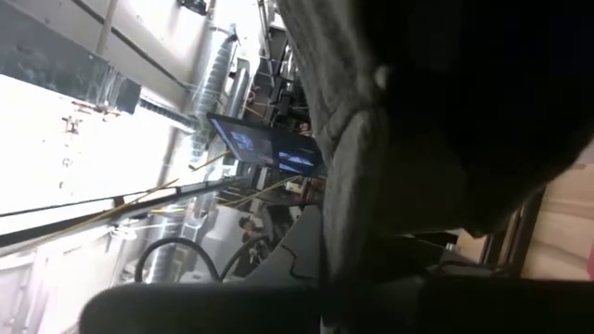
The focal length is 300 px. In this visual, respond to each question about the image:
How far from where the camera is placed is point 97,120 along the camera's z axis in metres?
2.855

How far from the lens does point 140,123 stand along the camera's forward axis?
137.40 inches

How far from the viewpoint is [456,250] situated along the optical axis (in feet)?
2.142

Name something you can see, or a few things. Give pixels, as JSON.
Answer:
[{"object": "hat", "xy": [357, 159]}]

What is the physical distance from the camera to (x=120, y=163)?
3.317 meters

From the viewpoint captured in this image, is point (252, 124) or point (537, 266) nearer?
point (537, 266)

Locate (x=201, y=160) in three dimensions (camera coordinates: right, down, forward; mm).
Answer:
(-1553, -146, 5056)

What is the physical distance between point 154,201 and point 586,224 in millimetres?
3059

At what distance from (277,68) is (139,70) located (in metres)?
2.679

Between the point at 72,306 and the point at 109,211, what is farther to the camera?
the point at 72,306

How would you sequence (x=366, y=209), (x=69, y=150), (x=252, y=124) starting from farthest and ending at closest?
(x=69, y=150) → (x=252, y=124) → (x=366, y=209)

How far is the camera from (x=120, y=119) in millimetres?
3146

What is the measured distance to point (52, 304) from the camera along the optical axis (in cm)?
293.1

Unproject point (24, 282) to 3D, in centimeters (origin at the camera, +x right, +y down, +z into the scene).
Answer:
(-232.9, 98.3, 257.8)

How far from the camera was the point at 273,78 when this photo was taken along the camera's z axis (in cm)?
549.3

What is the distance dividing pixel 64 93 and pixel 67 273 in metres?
2.003

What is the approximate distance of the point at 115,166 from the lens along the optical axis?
3257 mm

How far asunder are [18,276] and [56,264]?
26.0 centimetres
